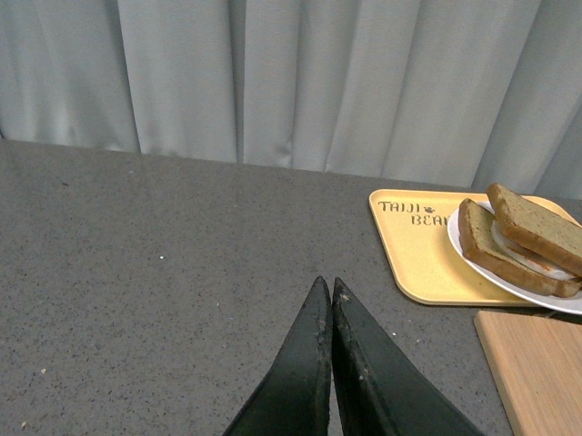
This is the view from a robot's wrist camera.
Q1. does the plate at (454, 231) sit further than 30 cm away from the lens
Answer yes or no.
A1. Yes

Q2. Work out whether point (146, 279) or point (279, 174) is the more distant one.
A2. Point (279, 174)

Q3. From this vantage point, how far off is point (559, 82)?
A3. 52 cm

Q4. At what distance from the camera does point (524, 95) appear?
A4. 55 cm

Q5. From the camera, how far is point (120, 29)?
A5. 53 cm

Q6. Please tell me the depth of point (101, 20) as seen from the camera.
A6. 52 cm

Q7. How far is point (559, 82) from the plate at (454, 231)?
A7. 28 cm

